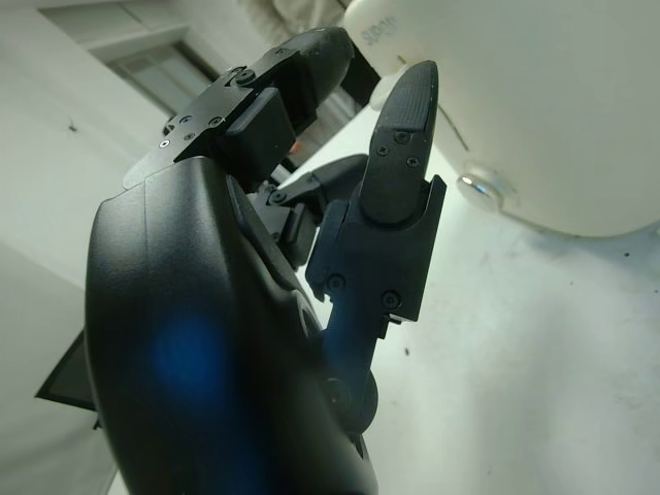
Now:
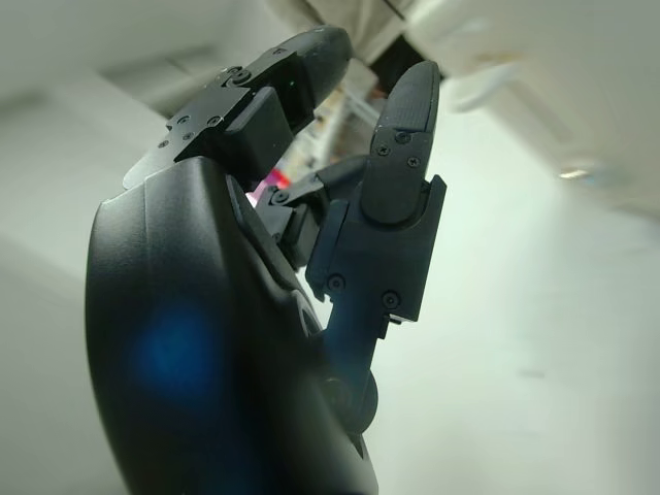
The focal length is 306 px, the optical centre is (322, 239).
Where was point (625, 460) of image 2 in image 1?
[473, 433]
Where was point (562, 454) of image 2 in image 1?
[425, 424]
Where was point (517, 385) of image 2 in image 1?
[401, 363]
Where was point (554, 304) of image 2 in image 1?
[441, 295]
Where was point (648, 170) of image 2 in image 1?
[522, 186]
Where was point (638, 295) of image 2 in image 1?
[504, 293]
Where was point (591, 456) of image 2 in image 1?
[447, 427]
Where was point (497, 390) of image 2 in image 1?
[386, 367]
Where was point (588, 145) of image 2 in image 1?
[478, 158]
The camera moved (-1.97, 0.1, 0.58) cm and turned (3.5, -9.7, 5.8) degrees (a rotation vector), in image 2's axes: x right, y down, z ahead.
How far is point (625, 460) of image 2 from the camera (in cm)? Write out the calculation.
Match in image 1: (473, 433)
Lens distortion: too large to triangulate
Depth by eye ≈ 11.5 cm
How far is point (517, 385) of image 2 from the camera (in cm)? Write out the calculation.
Match in image 1: (401, 363)
Lens distortion: small
Corrected for the turn = (401, 363) rotated by (-3.5, 9.7, -5.8) degrees = (477, 382)
Disparity in x = 477 − 517 = -40 px
Pixels from centre = 477 − 322 = 155 px
Depth = (focal length × move right − pixels from centre × move ahead) / disparity = (306 × (-1.97) − 155 × 0.58) / (-40) = (-602.82 − 89.9) / (-40) = -692.72 / (-40) = 17.3 cm
